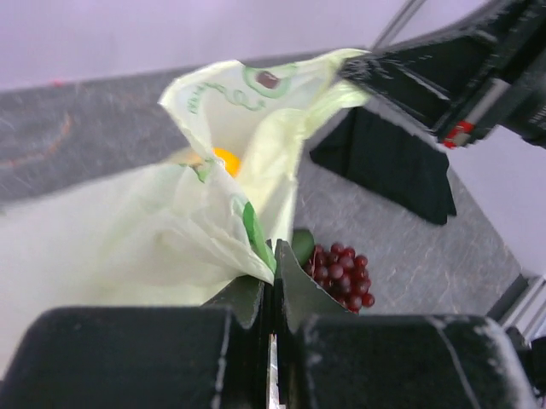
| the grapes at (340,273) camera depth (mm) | 478 |
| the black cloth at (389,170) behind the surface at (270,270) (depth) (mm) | 597 |
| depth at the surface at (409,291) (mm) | 624 |
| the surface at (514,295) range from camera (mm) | 754 |
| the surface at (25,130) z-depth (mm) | 462 |
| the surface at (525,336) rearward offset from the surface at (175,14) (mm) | 183 |
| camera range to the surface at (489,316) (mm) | 689 |
